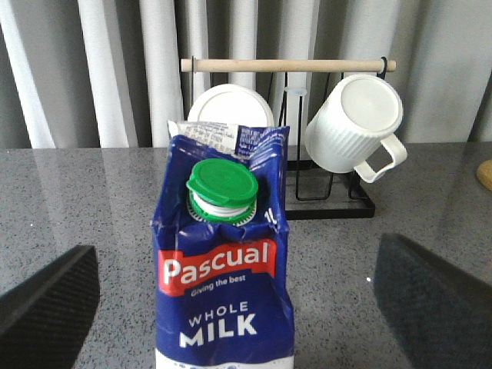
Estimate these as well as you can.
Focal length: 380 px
Q1. width of the cup at pixel x=357, y=119 in cm?
A1. 10.1

